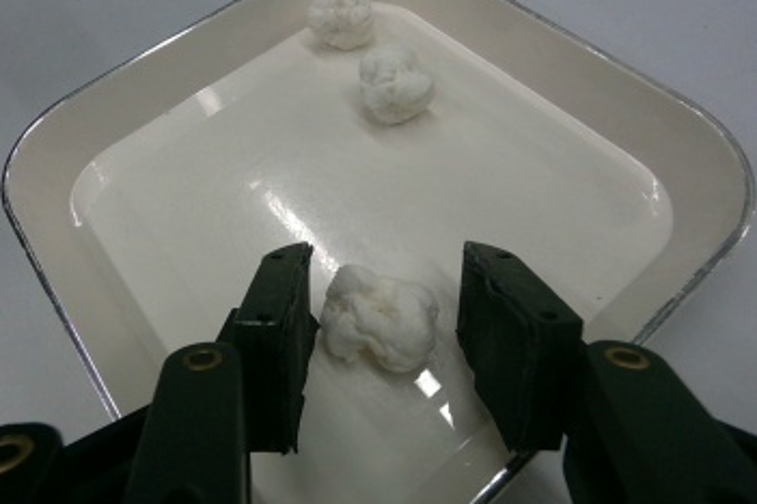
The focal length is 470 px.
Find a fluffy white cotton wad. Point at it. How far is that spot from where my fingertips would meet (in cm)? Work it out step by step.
Where the fingertips would meet: at (383, 276), depth ≈ 11.2 cm
Fluffy white cotton wad: at (380, 311), depth ≈ 10.0 cm
Ahead = object depth - fingertip depth = 10.0 - 11.2 = -1.2 cm
Right of the fingertips ≈ -0.2 cm
Down from the fingertips ≈ 0.7 cm
Straight-line distance = sqrt(ahead^2 + right^2 + down^2) = sqrt((-1.2)^2 + (-0.2)^2 + 0.7^2) = 1.4 cm
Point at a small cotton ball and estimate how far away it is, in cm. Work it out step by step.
Location: (395, 85)
Edges: (371, 51), (414, 115)
Size in the image = sqrt((414 - 371)^2 + (115 - 51)^2) = 77 px
True size ≈ 2.2 cm
Depth = focal length * true size / size in the image = 470 * 2.2 / 77 = 13.4 cm
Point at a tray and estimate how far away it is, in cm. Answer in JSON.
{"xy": [214, 158], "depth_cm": 14.4}
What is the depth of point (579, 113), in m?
0.136
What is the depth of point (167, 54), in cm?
14.8
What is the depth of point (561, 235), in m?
0.120
